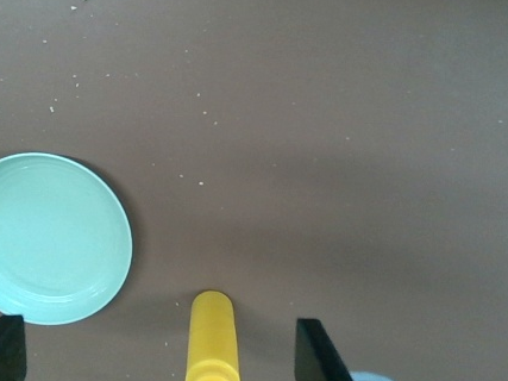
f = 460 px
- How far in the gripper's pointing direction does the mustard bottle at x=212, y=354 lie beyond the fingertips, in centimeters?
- 23.2 cm
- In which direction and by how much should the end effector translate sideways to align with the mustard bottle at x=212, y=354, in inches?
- right: 1.1 in
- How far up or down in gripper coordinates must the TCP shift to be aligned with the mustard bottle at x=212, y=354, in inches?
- down: 5.6 in
